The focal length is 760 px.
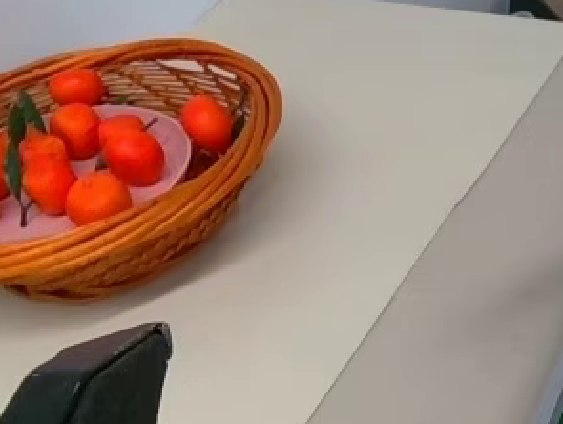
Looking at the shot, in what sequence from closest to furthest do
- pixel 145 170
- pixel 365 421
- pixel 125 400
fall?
pixel 125 400
pixel 365 421
pixel 145 170

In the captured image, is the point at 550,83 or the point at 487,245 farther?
the point at 550,83

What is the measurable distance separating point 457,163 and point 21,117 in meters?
0.303

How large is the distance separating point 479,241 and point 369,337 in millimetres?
105

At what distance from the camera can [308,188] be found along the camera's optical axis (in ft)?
1.777

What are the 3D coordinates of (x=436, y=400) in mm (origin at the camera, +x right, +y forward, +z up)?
(79, 374, -97)

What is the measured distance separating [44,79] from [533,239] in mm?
390

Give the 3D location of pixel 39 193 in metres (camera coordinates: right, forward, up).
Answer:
(-0.151, 0.490, 0.010)

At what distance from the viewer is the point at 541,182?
508 millimetres

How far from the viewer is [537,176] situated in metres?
0.515

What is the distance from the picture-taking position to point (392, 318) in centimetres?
42.6

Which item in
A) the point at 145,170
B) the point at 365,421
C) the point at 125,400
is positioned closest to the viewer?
the point at 125,400

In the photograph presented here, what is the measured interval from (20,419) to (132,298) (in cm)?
40.8

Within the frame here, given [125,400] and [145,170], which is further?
[145,170]

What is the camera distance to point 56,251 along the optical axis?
0.404 metres

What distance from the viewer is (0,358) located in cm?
45.1

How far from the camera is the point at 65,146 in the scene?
544 mm

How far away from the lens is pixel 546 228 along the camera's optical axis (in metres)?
0.468

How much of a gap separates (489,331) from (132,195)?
0.247m

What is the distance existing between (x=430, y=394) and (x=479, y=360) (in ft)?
0.114

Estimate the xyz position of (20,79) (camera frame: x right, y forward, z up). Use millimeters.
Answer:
(-197, 605, 99)

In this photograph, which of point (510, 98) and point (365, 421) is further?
point (510, 98)

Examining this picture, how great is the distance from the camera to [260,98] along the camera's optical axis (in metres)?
0.495
